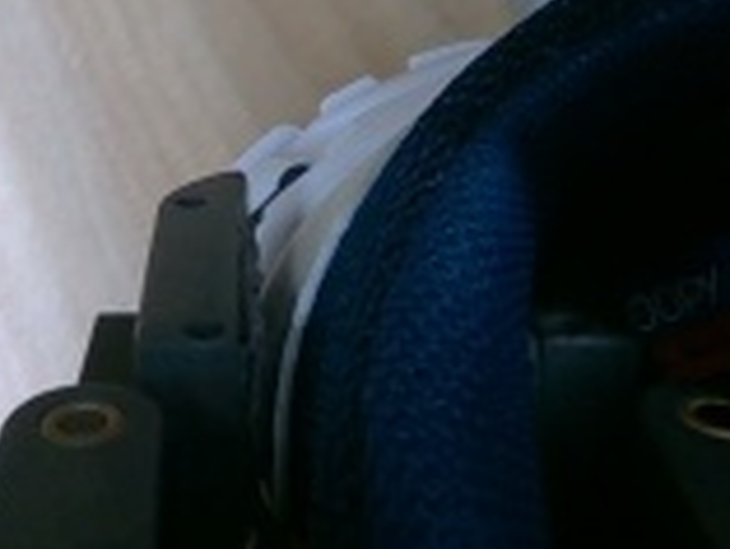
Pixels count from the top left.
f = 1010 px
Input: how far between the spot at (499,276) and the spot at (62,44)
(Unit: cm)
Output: Just about 10.9 cm.
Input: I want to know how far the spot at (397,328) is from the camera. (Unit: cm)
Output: The spot at (397,328) sits about 7.1 cm away.
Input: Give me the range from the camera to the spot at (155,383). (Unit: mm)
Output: Depth: 76 mm.
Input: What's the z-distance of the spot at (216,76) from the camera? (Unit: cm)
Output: It's 16.3 cm away.
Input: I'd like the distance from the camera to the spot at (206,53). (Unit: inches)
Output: Maybe 6.4 in.
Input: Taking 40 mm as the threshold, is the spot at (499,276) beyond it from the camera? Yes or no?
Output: yes
